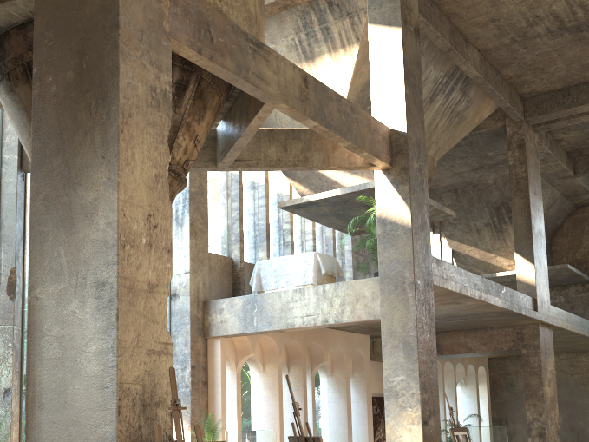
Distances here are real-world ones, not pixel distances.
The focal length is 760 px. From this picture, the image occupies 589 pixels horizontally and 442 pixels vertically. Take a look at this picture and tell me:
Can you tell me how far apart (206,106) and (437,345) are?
11246 mm

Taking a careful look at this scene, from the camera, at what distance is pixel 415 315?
11.8m

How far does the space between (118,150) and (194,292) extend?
8705mm

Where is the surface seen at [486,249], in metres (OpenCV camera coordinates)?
(6.29, 0.97, 25.48)

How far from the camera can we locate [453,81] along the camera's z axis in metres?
17.4

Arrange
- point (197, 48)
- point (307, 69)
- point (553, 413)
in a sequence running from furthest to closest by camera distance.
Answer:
point (553, 413) → point (307, 69) → point (197, 48)

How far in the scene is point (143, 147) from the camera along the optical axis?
629 centimetres

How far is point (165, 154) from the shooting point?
6.50m

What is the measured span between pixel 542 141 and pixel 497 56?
4.60 m

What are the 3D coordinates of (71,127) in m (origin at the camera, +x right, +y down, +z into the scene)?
(-1.86, -0.78, 6.41)

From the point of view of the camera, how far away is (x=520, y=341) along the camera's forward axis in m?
18.1

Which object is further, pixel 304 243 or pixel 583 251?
pixel 583 251

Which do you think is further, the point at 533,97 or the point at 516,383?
the point at 516,383

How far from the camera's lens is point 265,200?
55.6 ft

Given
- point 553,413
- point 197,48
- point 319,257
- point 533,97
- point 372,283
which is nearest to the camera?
point 197,48

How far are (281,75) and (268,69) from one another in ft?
0.96

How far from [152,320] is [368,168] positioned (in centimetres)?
711

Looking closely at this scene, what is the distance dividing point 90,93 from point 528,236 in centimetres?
1424

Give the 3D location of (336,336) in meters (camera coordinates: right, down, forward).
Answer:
(1.00, 2.76, 18.14)

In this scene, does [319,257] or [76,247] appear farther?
[319,257]

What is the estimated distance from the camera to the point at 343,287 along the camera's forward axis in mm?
13032

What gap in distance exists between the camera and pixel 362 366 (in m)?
19.2

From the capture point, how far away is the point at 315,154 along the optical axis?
40.9 feet
